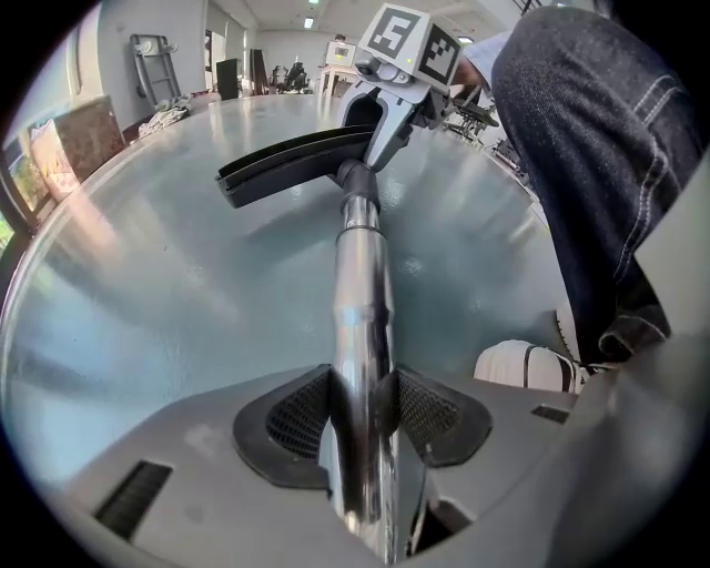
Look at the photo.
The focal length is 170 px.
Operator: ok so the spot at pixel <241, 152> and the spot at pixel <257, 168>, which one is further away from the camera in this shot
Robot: The spot at pixel <241, 152>.
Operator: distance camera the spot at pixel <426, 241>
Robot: 21.2 centimeters.
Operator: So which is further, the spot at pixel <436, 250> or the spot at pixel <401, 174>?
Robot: The spot at pixel <401, 174>.
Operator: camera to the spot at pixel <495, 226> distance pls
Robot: 29.8 centimeters.
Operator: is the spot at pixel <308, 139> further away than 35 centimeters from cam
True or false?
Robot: False.
